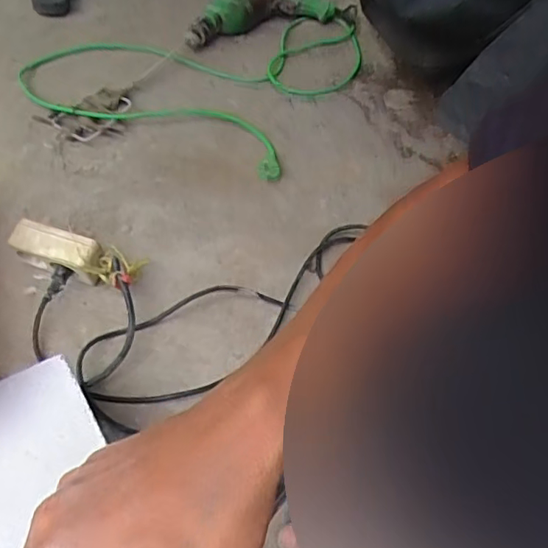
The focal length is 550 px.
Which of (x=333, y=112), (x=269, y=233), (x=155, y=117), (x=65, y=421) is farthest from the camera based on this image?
(x=333, y=112)

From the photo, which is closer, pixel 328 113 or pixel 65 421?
pixel 65 421

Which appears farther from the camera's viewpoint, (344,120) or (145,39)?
(145,39)

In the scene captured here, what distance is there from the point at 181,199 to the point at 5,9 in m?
0.58

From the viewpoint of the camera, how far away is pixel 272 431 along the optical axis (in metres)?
0.24

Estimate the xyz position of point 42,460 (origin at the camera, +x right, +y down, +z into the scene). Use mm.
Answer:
(-189, 153, 450)

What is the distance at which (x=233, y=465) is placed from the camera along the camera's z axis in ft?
0.75

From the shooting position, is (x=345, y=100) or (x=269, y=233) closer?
(x=269, y=233)

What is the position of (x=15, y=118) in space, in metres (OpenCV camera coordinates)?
(-0.383, -0.230, 0.813)

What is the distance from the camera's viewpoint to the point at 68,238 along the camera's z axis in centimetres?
62.9

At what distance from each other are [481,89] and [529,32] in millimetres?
64

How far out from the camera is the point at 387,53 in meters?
1.04

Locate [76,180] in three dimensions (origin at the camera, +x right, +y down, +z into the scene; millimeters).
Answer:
(-272, -129, 758)

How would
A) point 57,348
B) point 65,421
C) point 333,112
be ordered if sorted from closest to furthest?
1. point 65,421
2. point 57,348
3. point 333,112

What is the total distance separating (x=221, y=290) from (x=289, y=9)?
2.037 feet

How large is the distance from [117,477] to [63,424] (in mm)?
265

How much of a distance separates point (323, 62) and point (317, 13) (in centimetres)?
10.7

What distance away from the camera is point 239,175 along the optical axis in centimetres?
78.7

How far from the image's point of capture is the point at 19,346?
24.11 inches

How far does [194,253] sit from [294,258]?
131 mm

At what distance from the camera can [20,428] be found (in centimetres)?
46.1

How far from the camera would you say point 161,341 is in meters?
0.63

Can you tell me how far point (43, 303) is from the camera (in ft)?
2.05
